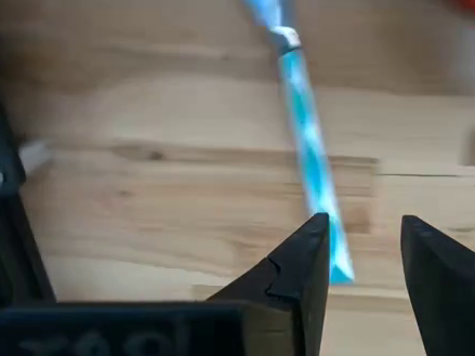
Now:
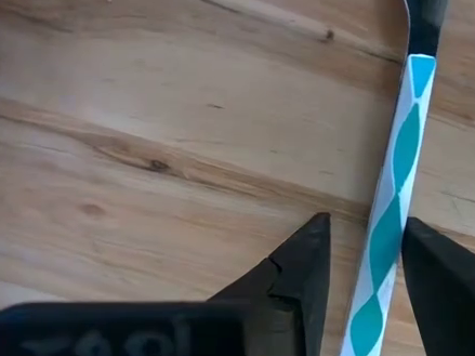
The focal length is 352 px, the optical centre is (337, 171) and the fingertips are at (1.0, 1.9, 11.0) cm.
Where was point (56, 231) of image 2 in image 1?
[109, 213]
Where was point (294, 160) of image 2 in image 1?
[236, 133]
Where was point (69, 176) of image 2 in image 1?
[109, 174]
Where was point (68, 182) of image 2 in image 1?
[109, 178]
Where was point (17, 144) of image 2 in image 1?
[78, 161]
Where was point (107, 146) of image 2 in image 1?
[126, 151]
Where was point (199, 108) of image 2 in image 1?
[172, 116]
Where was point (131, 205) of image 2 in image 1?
[148, 184]
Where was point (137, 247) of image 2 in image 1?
[158, 213]
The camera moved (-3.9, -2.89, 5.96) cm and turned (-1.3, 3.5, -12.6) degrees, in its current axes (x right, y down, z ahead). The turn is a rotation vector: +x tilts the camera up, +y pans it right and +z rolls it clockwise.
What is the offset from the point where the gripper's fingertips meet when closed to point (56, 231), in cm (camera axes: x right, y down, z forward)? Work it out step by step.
Match in image 1: (109, 213)
Lens distortion: small
Without the rotation = (109, 213) rotated by (1.3, -3.5, 12.6) degrees = (75, 151)
Disparity in y = 151 - 231 = -80 px
Pixels from centre = 151 - 171 = -20 px
Depth = (focal length × move down - pixels from centre × move ahead) / disparity = (352 × (-2.89) - (-20) × 5.96) / (-80) = (-1017.28 - (-119.2)) / (-80) = -898.08 / (-80) = 11.2 cm
Right of the camera ≈ -9.1 cm
Down from the camera ≈ 1.9 cm
Offset = (right, down, depth) - fingertips = (-9.1, 1.9, 11.2) - (1.0, 1.9, 11.0) = (-10.1, 0.0, 0.2) cm
Between the fingers? no
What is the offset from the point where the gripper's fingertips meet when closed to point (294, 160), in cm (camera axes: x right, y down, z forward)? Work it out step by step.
Match in image 1: (236, 133)
Lens distortion: small
Without the rotation = (236, 133) rotated by (1.3, -3.5, 12.6) degrees = (224, 100)
Disparity in x = 224 - 294 = -70 px
Pixels from centre = 224 - 337 = -113 px
Depth = (focal length × move right - pixels from centre × move ahead) / disparity = (352 × (-3.9) - (-113) × 5.96) / (-70) = (-1372.8 - (-673.48)) / (-70) = -699.32 / (-70) = 10.0 cm
Right of the camera = (x - centre x) × depth / focal length = (294 - 337) × 10.0 / 352 = -1.2 cm
Down from the camera = (y - centre y) × depth / focal length = (160 - 171) × 10.0 / 352 = -0.3 cm
Offset = (right, down, depth) - fingertips = (-1.2, -0.3, 10.0) - (1.0, 1.9, 11.0) = (-2.2, -2.2, -1.0) cm
Between the fingers? no
